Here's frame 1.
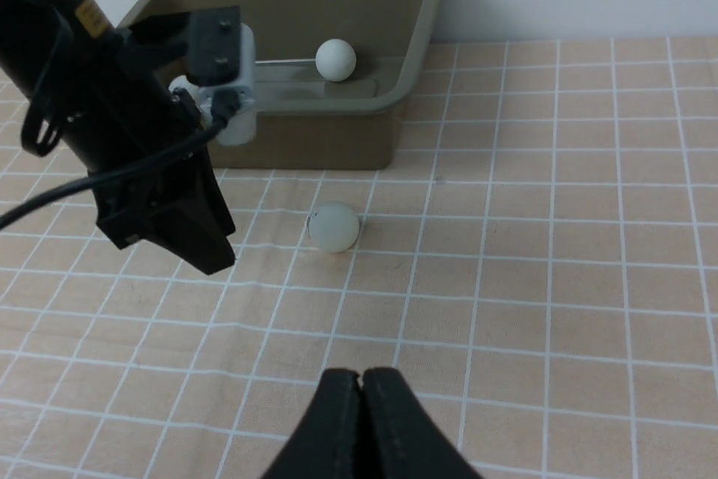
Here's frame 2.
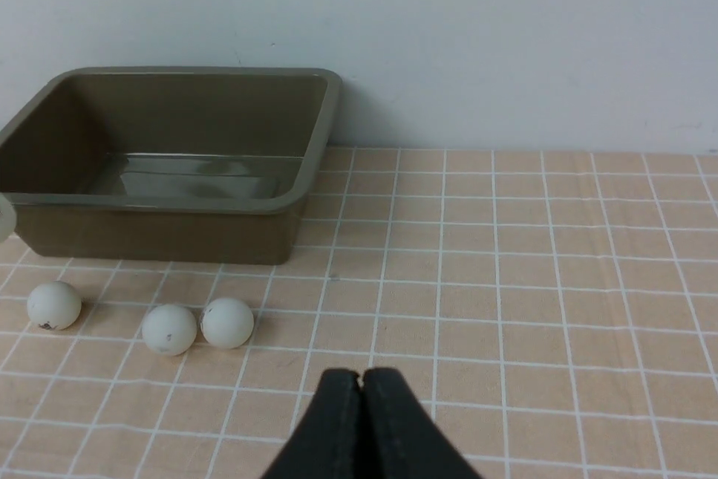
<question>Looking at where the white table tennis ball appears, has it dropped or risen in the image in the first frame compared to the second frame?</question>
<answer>risen</answer>
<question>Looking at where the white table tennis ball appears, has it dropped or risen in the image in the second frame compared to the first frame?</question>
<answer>dropped</answer>
